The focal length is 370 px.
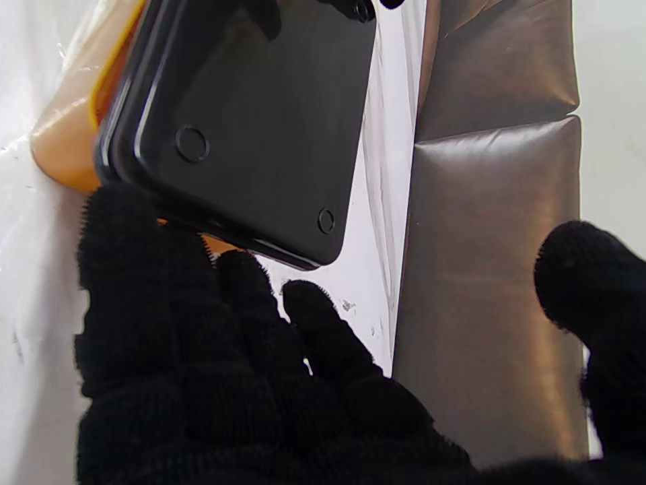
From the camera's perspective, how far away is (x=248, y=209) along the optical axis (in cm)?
11.5

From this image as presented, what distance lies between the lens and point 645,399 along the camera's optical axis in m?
0.055

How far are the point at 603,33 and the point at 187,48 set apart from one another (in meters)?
0.529

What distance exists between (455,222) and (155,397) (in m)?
0.427

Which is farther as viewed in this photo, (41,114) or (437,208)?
(437,208)

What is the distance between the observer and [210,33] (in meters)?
0.110

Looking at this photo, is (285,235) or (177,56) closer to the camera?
(177,56)

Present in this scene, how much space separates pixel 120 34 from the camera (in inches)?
4.84

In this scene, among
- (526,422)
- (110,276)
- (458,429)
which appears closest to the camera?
(110,276)

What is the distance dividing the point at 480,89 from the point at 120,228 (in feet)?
1.756

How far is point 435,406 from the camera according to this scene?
1.250 ft

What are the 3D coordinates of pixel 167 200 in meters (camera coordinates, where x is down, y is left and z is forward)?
(-0.011, 0.042, 0.098)

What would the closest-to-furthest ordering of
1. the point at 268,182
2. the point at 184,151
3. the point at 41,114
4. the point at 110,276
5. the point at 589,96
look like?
the point at 110,276
the point at 184,151
the point at 268,182
the point at 41,114
the point at 589,96

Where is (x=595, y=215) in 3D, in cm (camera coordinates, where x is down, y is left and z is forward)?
(-2.7, -27.0, 36.6)

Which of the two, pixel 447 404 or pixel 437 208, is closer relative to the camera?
pixel 447 404

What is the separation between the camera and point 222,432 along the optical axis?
60 mm

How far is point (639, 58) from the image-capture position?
15.68 inches

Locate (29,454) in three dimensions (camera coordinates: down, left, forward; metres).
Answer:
(0.084, 0.116, 0.141)

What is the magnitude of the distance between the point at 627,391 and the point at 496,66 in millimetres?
547

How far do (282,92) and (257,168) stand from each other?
3.3 cm

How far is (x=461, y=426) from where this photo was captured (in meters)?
0.361

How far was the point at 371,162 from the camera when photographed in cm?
40.5

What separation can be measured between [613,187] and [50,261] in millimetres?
460
